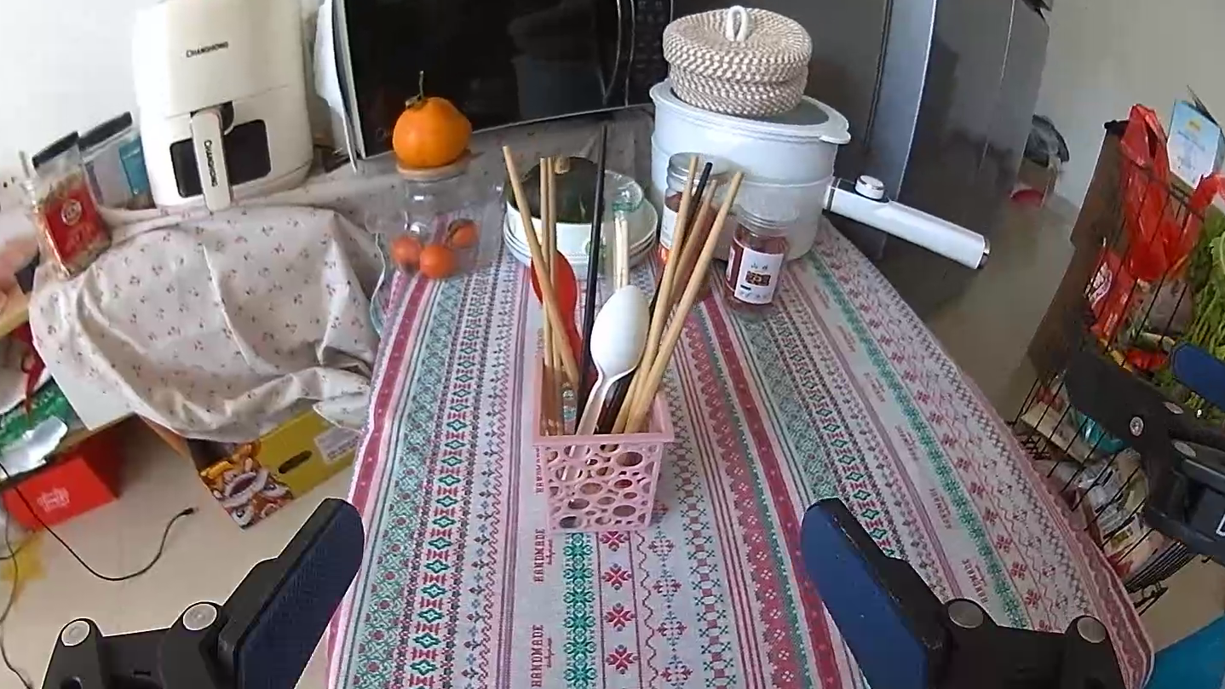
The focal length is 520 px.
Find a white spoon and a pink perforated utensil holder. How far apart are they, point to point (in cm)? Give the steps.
White spoon: at (622, 322), depth ≈ 29.5 cm
Pink perforated utensil holder: at (598, 484), depth ≈ 30.1 cm
Difference in the image plane ≈ 9.5 cm
Depth difference = 30.1 - 29.5 = 0.6 cm
Straight-line distance = sqrt(difference in the image plane^2 + depth difference^2) = sqrt(9.5^2 + 0.6^2) = 9.5 cm
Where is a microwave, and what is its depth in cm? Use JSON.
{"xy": [517, 26], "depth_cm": 54.6}
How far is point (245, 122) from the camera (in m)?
0.475
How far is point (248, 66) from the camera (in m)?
0.443
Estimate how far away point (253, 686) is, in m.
0.056
